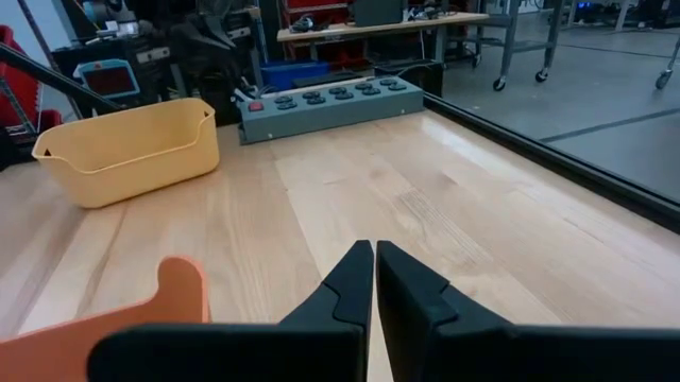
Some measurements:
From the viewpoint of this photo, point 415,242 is three hundred nineteen millimetres away.
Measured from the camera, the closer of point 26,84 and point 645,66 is point 26,84.
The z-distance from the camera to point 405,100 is six hundred eight millimetres.
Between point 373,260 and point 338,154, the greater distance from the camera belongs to point 338,154.
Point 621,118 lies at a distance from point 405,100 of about two thousand eight hundred fifty-two millimetres.
